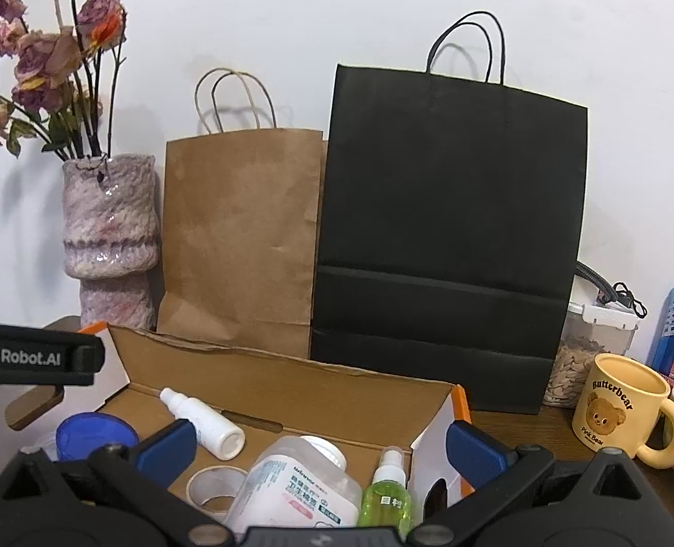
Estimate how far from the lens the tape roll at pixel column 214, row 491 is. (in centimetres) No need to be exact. around 20 centimetres
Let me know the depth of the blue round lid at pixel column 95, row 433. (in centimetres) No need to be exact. around 22 centimetres
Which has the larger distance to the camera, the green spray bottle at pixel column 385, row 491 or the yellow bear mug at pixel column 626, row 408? the yellow bear mug
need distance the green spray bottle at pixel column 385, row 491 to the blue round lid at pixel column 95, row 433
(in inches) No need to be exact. around 8 inches
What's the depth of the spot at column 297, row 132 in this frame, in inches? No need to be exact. around 16 inches
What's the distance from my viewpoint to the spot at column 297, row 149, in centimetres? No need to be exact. around 40 centimetres
